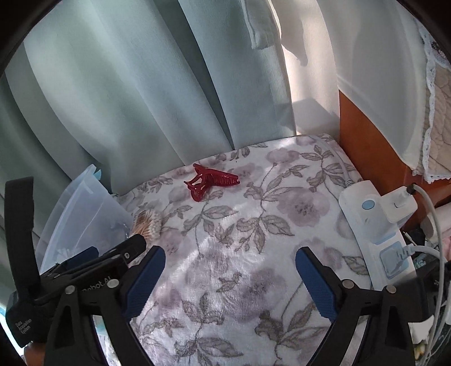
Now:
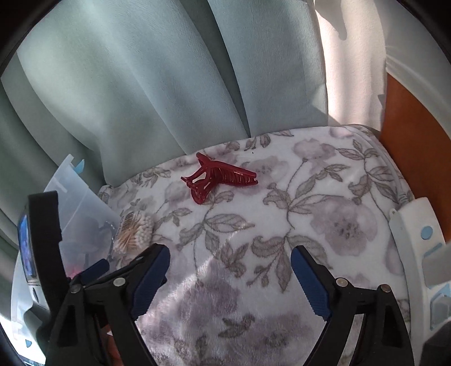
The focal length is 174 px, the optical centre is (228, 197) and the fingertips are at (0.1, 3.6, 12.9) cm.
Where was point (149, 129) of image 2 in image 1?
[155, 146]
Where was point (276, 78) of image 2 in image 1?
[251, 105]
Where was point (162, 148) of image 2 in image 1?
[165, 161]
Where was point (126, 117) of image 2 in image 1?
[136, 136]
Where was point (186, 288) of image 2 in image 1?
[191, 260]
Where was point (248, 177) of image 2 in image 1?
[232, 179]
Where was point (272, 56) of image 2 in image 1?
[247, 90]
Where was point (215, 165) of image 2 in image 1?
[208, 171]
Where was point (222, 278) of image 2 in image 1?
[217, 249]
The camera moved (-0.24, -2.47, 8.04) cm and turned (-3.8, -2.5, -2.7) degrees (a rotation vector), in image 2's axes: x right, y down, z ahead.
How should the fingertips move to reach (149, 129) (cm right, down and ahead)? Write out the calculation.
In image 1: (155, 146)
Lens distortion: too large to triangulate
Estimated depth ≈ 26.0 cm
Right of the camera ≈ -13.5 cm
Down from the camera ≈ -11.6 cm
Offset = (right, down, depth) - fingertips = (-13.5, -11.6, 26.0) - (0.1, 3.6, 12.9) = (-13.6, -15.2, 13.1) cm
Between the fingers? no
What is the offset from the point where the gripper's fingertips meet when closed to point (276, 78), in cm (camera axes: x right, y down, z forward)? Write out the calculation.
In image 1: (251, 105)
Lens distortion: too large to triangulate
Estimated depth ≈ 17.7 cm
Right of the camera ≈ 6.2 cm
Down from the camera ≈ -15.1 cm
Offset = (right, down, depth) - fingertips = (6.2, -15.1, 17.7) - (0.1, 3.6, 12.9) = (6.1, -18.7, 4.8) cm
Between the fingers? no
